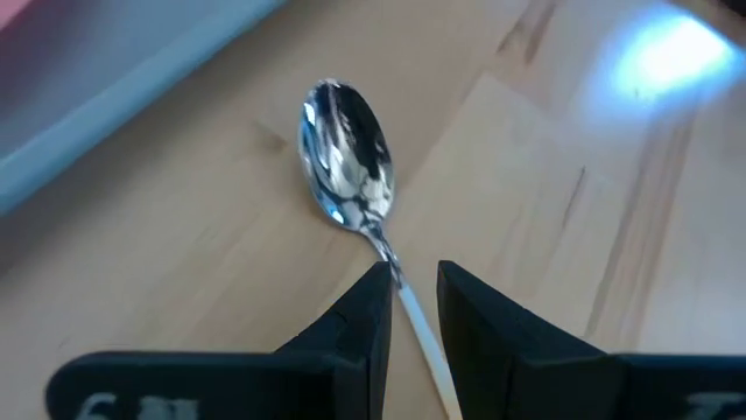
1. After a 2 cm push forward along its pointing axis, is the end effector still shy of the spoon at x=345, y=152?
Yes.
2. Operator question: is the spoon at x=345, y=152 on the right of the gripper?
No.
